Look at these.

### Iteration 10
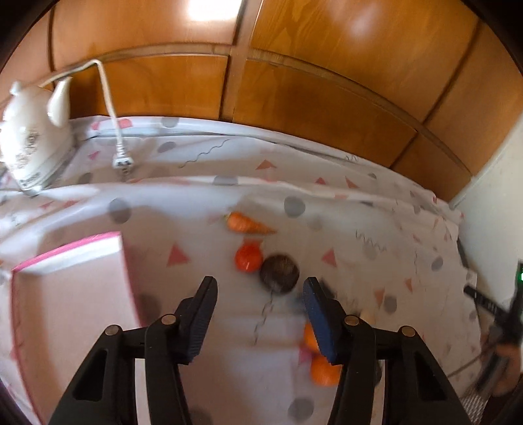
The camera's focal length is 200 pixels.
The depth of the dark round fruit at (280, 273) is 19.9 cm.
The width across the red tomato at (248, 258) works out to 2.8 cm.

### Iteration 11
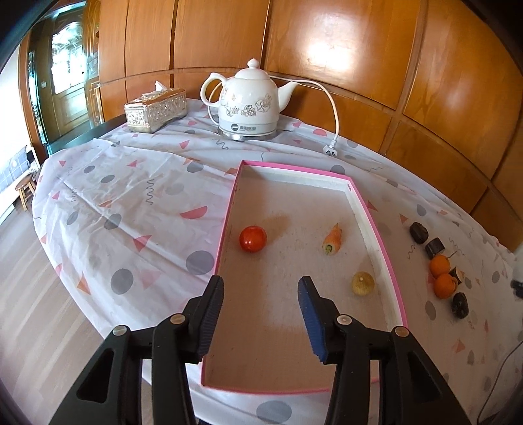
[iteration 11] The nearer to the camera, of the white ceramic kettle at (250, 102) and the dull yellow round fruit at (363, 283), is the dull yellow round fruit.
